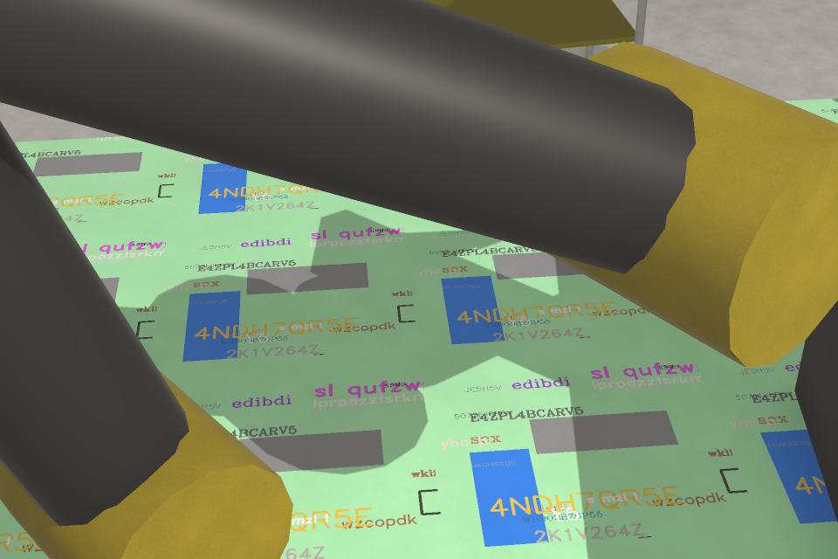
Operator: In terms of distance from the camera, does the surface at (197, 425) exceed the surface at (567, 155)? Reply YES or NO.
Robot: YES
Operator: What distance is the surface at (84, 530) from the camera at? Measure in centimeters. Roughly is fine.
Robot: around 45 cm
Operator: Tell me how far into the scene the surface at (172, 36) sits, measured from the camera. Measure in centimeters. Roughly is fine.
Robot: around 32 cm
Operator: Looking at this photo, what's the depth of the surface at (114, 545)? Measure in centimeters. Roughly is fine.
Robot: around 44 cm
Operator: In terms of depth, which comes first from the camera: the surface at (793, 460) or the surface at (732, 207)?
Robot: the surface at (732, 207)
